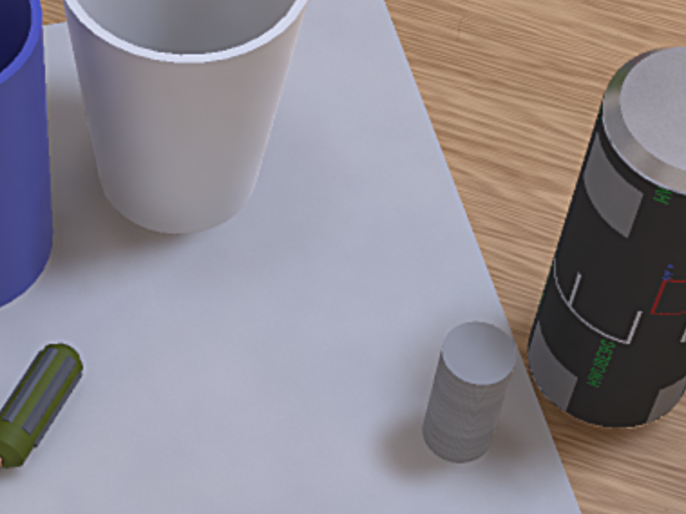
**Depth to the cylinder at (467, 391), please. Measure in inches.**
24.2

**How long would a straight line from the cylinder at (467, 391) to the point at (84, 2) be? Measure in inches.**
6.8

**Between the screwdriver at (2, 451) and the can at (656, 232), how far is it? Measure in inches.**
8.2

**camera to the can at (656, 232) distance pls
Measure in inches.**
22.5

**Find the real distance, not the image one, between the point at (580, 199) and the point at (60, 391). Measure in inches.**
6.8

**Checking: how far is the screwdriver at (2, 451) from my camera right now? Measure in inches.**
24.5

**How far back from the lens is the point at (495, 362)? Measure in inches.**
24.2

